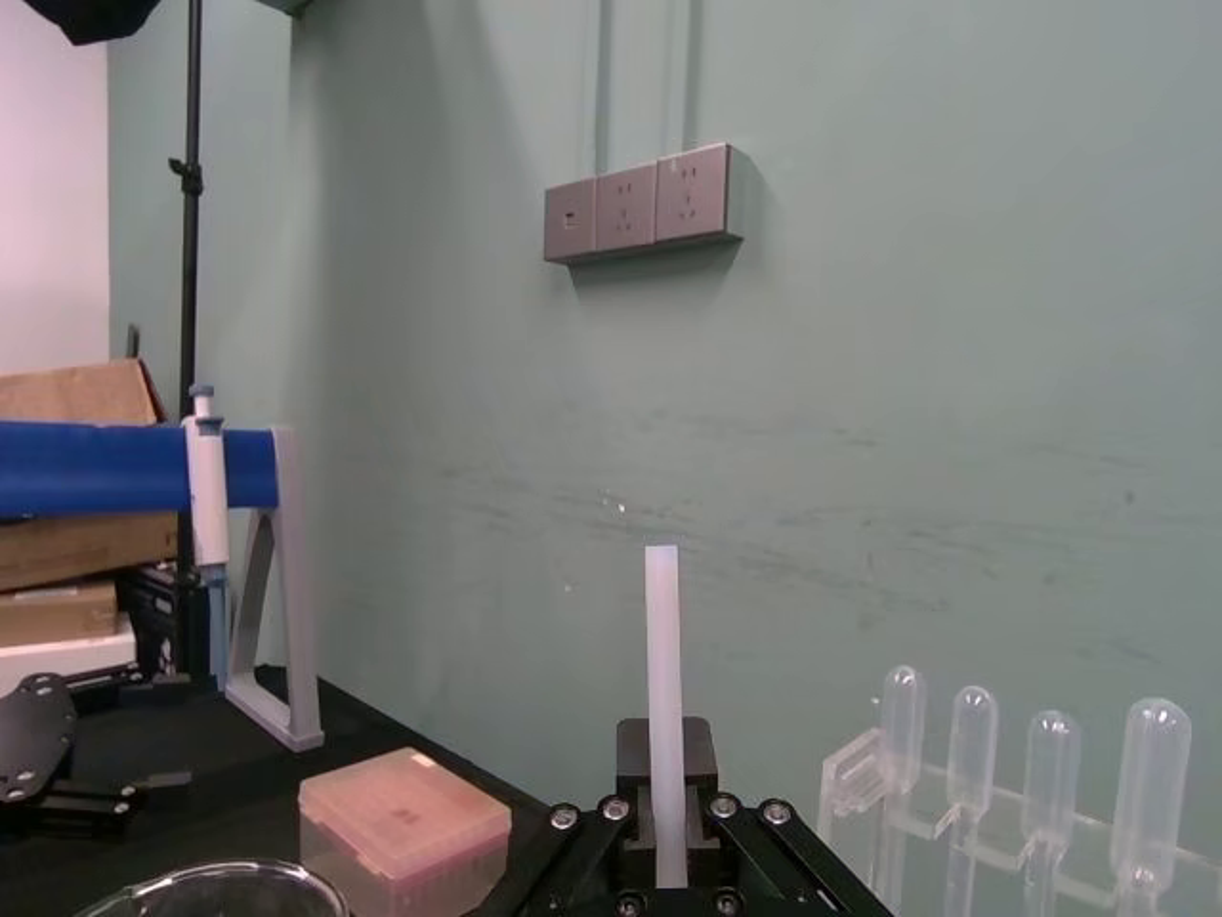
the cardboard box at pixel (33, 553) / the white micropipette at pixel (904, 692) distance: 188.0 centimeters
